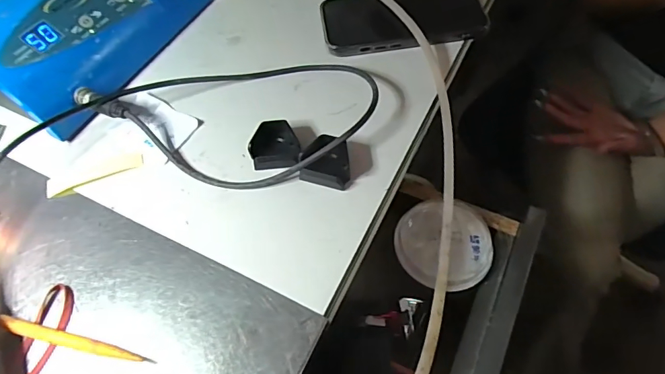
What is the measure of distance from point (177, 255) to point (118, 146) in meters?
0.12

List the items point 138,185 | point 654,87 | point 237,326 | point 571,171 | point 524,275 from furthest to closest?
point 654,87 → point 571,171 → point 524,275 → point 138,185 → point 237,326

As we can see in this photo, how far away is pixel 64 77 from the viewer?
0.36 m

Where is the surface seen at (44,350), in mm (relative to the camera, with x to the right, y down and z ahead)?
(-180, 102, 281)

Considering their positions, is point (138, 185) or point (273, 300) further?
point (138, 185)

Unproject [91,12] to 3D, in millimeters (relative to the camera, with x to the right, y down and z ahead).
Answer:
(-215, -156, 383)

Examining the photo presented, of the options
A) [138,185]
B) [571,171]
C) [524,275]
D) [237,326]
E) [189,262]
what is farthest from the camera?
[571,171]

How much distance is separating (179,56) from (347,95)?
6.76 inches

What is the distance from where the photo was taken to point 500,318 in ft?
1.24

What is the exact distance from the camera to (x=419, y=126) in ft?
1.20

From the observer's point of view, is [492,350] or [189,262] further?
[492,350]

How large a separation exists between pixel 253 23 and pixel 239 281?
27.6 centimetres

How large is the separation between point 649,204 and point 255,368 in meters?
0.62

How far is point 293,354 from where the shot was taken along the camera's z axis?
273mm

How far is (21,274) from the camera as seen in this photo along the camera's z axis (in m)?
0.31

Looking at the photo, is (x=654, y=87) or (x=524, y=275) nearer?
(x=524, y=275)

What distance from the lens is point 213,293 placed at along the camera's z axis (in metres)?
0.29

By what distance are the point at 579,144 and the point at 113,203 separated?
54.2 cm

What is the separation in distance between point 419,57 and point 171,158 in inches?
8.98

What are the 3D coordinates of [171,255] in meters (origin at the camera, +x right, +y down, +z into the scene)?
(-0.114, 0.048, 0.314)

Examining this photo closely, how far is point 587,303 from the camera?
0.60 meters

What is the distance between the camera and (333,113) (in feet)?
1.23

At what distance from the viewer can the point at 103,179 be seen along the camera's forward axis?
360mm
